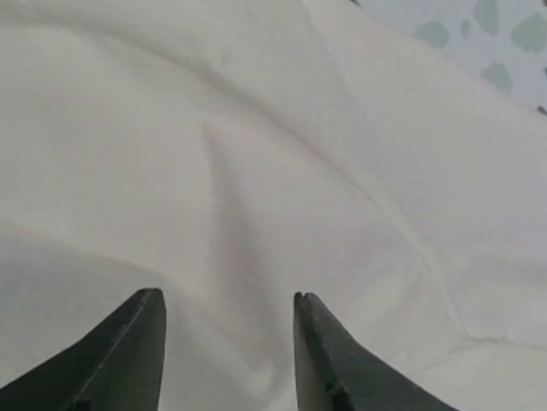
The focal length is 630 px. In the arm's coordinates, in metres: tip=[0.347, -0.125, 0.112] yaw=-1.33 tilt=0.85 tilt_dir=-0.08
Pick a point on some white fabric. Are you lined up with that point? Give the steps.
White fabric: pixel (152, 109)
Going straight down, the gripper lands at: (147, 252)
Offset right in the picture ≈ 0.002 m
Offset up in the picture ≈ 0.055 m
Picture right, in the arm's axes = (cos(yaw), sin(yaw)) = (cos(-1.33), sin(-1.33)) = (0.238, -0.971)
Picture up, in the arm's axes = (-sin(yaw), cos(yaw)) = (0.971, 0.238)
Move = offset right × picture right + offset up × picture up = 0.002 × (0.238, -0.971) + 0.055 × (0.971, 0.238) = (0.054, 0.011) m
New position = tip + move = (0.347, -0.125) + (0.054, 0.011) = (0.401, -0.114) m
Distance to move = √(0.054² + 0.011²) = 0.055 m
Lined up (within 0.02 m)? 0.055 ≥ 0.02, so no
